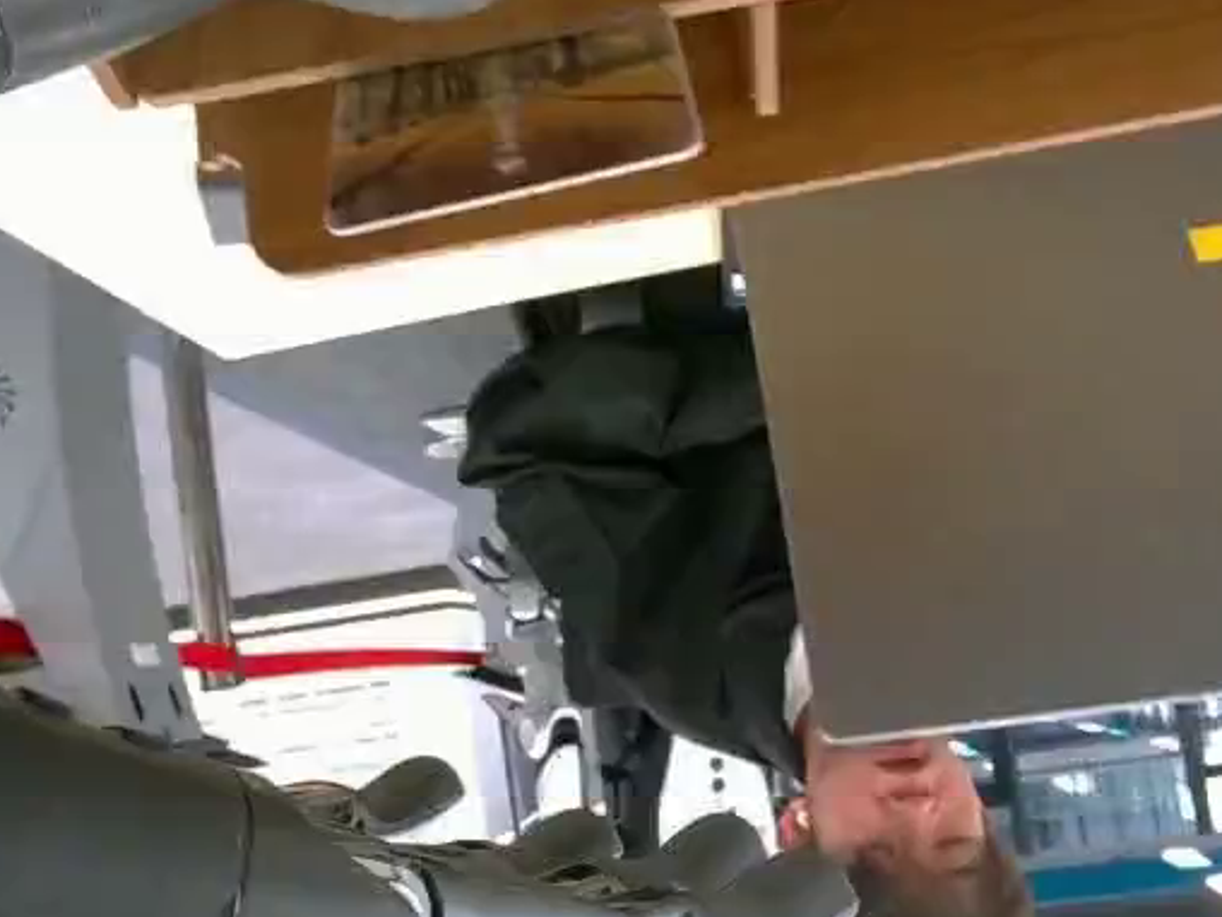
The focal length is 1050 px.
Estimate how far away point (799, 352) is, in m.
0.349
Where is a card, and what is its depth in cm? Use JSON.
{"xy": [513, 121], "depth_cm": 15.5}
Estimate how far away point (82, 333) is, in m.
1.447
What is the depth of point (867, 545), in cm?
32.7
